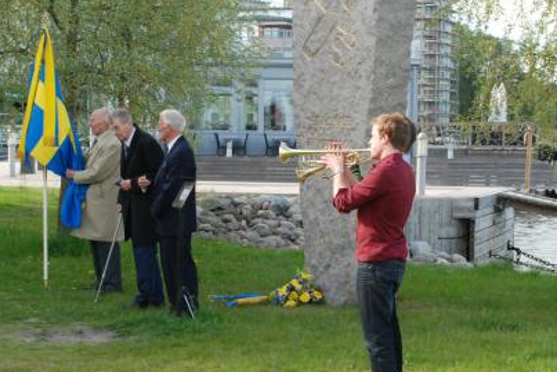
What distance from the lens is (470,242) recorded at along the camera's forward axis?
23802mm

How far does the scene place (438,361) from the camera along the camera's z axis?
307 inches

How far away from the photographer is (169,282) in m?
9.83

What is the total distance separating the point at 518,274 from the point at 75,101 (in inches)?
258

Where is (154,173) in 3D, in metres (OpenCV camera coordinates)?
(-1.20, -0.12, 10.20)

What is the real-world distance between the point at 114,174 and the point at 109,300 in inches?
51.5

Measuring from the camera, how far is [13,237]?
50.6 feet

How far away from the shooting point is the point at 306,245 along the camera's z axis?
35.2ft

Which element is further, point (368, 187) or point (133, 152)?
point (133, 152)

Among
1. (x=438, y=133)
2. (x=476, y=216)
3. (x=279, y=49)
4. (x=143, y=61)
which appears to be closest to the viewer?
(x=143, y=61)

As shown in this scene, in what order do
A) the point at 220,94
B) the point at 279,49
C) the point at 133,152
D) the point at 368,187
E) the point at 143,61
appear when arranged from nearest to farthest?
the point at 368,187, the point at 133,152, the point at 143,61, the point at 220,94, the point at 279,49

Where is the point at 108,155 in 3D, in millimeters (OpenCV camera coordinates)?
(-1738, -311, 10823)

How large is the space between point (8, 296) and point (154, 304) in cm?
179

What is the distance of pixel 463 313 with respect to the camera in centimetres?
1013

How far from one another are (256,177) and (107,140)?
2139 cm

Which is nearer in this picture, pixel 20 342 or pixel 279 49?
pixel 20 342

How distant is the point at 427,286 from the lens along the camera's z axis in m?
12.5

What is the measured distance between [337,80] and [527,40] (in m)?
2.02

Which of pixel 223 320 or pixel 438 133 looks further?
pixel 438 133

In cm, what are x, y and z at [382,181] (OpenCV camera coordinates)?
(58, -2, 590)

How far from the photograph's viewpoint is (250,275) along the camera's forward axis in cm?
1308

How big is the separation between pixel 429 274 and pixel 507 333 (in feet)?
16.4

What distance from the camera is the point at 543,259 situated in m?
23.7
